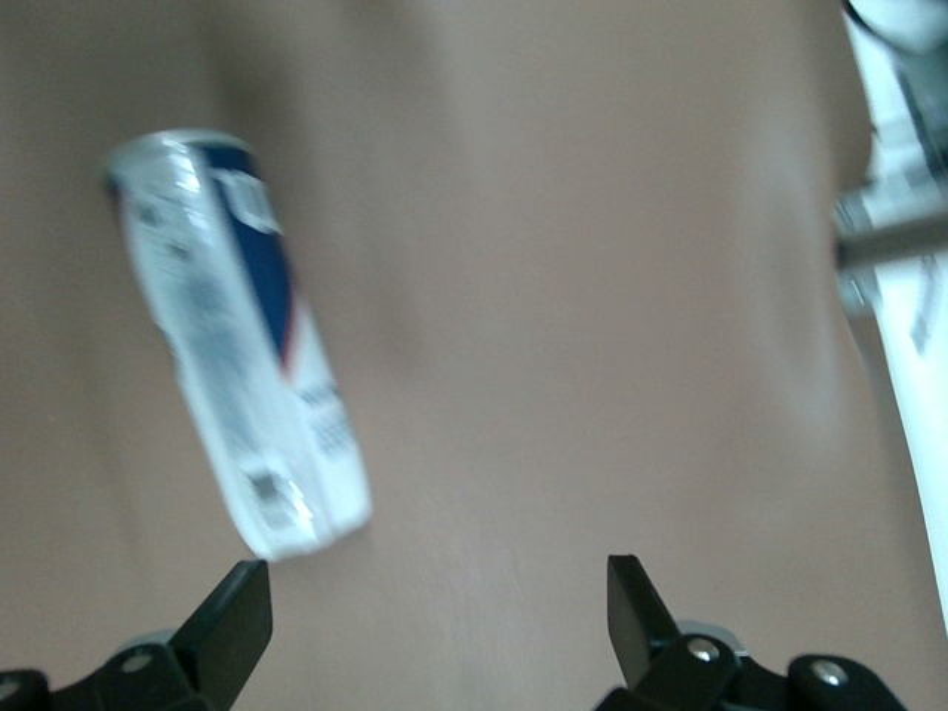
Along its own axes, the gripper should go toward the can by 111 millimeters left and 67 millimeters up.
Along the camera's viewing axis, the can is 285 millimeters out.
